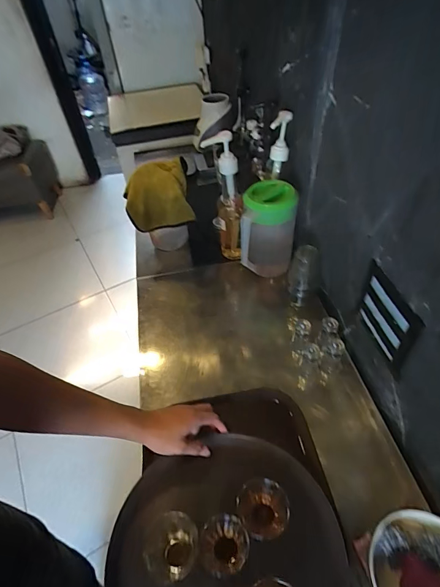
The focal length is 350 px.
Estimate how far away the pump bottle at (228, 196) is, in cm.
90.8
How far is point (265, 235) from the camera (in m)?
0.836
